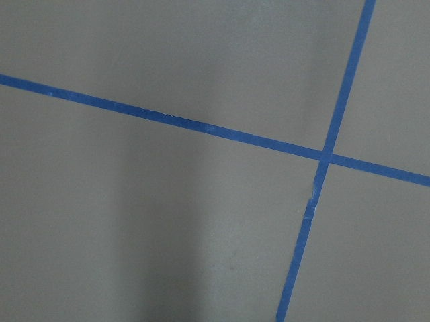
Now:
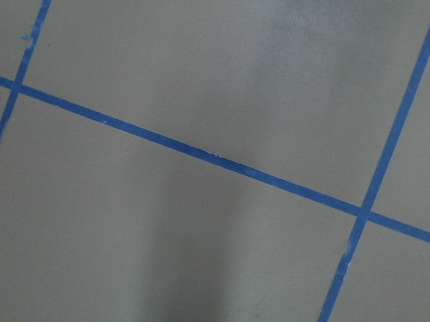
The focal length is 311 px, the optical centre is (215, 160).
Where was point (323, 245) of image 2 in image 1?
[289, 193]
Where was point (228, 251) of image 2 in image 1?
[196, 211]
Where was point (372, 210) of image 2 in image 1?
[333, 152]
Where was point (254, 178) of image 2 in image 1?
[213, 134]
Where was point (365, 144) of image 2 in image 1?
[321, 86]
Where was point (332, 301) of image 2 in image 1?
[303, 245]
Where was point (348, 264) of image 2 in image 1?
[314, 208]
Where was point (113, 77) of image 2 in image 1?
[52, 44]
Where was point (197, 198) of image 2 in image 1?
[158, 162]
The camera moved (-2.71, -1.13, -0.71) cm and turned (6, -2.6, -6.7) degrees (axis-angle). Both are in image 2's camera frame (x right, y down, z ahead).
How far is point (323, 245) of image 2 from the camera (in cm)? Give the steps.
In image 1: (289, 193)
Lens distortion: small
Without the rotation = (289, 193) rotated by (-6, 2.6, 6.7) degrees = (299, 237)
Shift in x = 299 - 323 = -24 px
Pixels from centre = 299 - 215 = 84 px
Depth = (focal length * move right - pixels from centre * move ahead) / shift = (311 * (-2.71) - 84 * (-0.71)) / (-24) = (-842.81 - (-59.64)) / (-24) = -783.17 / (-24) = 32.6 cm
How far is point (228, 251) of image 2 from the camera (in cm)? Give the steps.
In image 1: (196, 211)
Lens distortion: small
Without the rotation = (196, 211) rotated by (-6, 2.6, 6.7) degrees = (202, 243)
Shift in x = 202 - 228 = -26 px
Pixels from centre = 202 - 215 = -13 px
Depth = (focal length * move right - pixels from centre * move ahead) / shift = (311 * (-2.71) - (-13) * (-0.71)) / (-26) = (-842.81 - 9.23) / (-26) = -852.04 / (-26) = 32.8 cm
